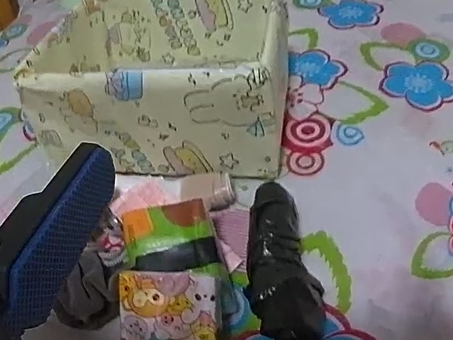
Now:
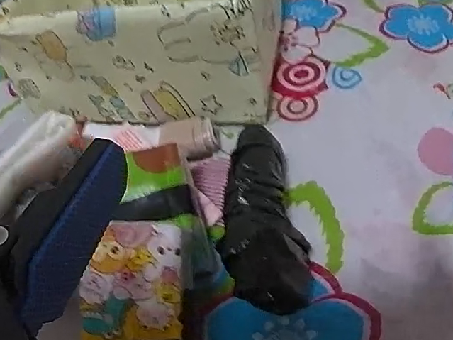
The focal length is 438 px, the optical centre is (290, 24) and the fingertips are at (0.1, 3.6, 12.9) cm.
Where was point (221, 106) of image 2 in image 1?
[238, 162]
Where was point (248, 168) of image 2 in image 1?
[269, 223]
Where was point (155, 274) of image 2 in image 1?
[192, 317]
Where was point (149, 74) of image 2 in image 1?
[172, 132]
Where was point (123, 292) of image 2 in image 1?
[164, 333]
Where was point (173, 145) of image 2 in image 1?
[199, 201]
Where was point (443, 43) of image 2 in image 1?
[438, 102]
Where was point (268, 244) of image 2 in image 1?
[295, 291]
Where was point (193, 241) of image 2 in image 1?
[222, 287]
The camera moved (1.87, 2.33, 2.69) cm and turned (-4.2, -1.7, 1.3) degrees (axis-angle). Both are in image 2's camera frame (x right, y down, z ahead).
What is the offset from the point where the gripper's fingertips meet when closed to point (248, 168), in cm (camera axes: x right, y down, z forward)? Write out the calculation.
Match in image 1: (269, 223)
Lens distortion: noticeable, but triangulation still works here
Corrected for the turn = (269, 223) rotated by (4.2, 1.7, -1.3) degrees = (286, 186)
Disparity in x = 286 - 248 = 38 px
Pixels from centre = 286 - 290 = -4 px
Depth = (focal length · move right - pixels from centre · move ahead) / disparity = (438 · 1.87 - (-4) · 2.69) / 38 = (819.06 - (-10.76)) / 38 = 829.82 / 38 = 21.8 cm
Right of the camera ≈ -2.2 cm
Down from the camera ≈ 7.5 cm
From the fingertips = (right, down, depth) - fingertips = (-2.2, 7.5, 21.8) - (0.1, 3.6, 12.9) = (-2.3, 3.9, 8.9) cm
Between the fingers? no
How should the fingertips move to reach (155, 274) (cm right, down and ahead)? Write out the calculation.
Match in image 1: (192, 317)
Lens distortion: noticeable, but triangulation still works here
Corrected for the turn = (192, 317) rotated by (4.2, 1.7, -1.3) degrees = (216, 273)
Disparity in x = 216 - 155 = 61 px
Pixels from centre = 216 - 290 = -74 px
Depth = (focal length · move right - pixels from centre · move ahead) / disparity = (438 · 1.87 - (-74) · 2.69) / 61 = (819.06 - (-199.06)) / 61 = 1018.12 / 61 = 16.7 cm
Right of the camera ≈ -6.1 cm
Down from the camera ≈ 11.2 cm
From the fingertips = (right, down, depth) - fingertips = (-6.1, 11.2, 16.7) - (0.1, 3.6, 12.9) = (-6.2, 7.6, 3.8) cm
Between the fingers? no
